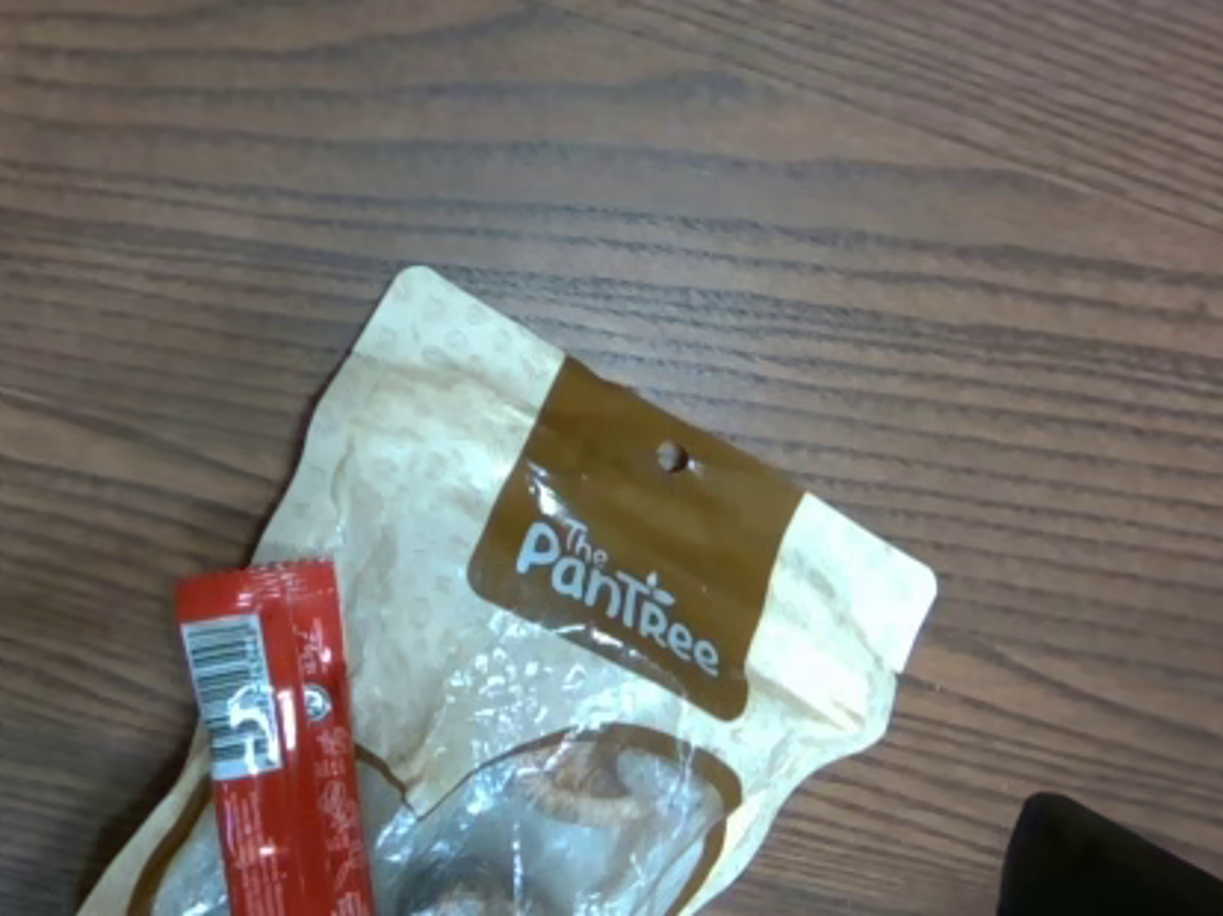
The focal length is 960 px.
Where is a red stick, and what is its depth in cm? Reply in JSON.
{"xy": [282, 834], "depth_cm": 19.6}
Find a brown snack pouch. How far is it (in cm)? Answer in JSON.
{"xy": [624, 657], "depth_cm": 20.6}
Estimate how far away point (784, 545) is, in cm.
23.5
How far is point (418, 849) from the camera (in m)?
0.207
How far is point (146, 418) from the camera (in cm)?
21.8
